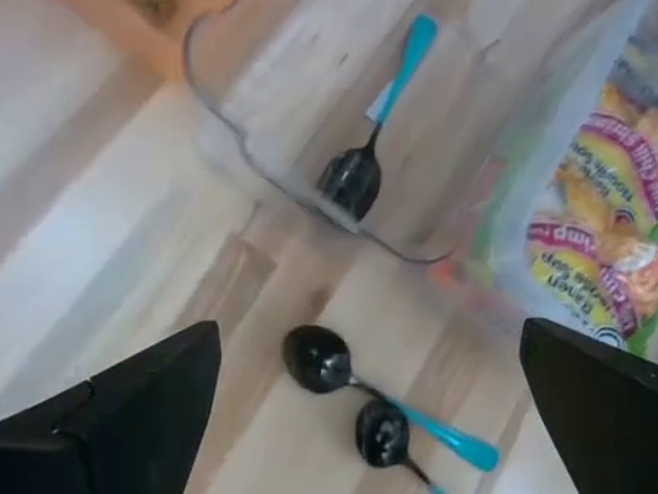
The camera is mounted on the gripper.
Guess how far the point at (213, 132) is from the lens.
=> Looks like 32.3 centimeters.
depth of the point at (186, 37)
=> Depth: 32.5 centimeters.
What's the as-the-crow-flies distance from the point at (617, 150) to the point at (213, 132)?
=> The distance is about 28.0 centimeters.
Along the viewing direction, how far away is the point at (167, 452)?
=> Depth: 7.9 centimeters.
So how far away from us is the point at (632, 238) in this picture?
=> I'd estimate 28.9 centimeters.
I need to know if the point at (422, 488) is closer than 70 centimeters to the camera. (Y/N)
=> Y
